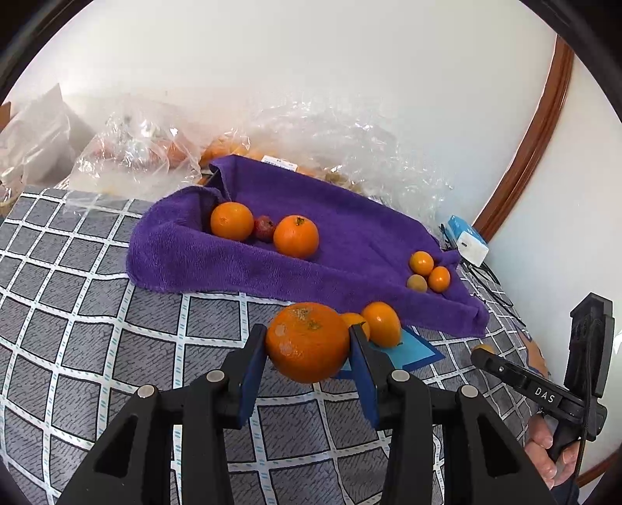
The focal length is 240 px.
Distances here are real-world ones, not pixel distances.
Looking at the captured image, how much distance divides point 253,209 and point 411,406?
253mm

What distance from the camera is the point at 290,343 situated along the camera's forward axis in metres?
0.102

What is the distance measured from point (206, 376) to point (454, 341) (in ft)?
0.864

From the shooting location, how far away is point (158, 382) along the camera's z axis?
0.104 meters

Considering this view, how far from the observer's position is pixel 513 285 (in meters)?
0.493

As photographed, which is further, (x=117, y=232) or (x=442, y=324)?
(x=442, y=324)

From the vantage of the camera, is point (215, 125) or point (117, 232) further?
point (215, 125)

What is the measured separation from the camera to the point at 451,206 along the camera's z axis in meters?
0.566

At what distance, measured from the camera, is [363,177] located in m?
0.398

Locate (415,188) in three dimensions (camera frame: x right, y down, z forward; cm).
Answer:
(22.2, -16.7, 43.7)

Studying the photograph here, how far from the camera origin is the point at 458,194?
541 millimetres

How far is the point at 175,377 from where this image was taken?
112 mm

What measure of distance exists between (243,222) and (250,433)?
16.2 cm

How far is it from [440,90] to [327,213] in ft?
1.335

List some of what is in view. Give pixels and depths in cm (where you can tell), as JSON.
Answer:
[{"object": "large orange", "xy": [307, 342], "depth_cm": 10.1}, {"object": "checked cloth", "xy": [97, 311]}, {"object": "purple towel", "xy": [350, 233], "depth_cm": 31.3}]

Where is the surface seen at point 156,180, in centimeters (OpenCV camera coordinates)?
(-16.8, -10.0, 21.6)

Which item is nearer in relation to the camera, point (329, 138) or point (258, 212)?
point (258, 212)

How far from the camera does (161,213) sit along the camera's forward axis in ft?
0.489
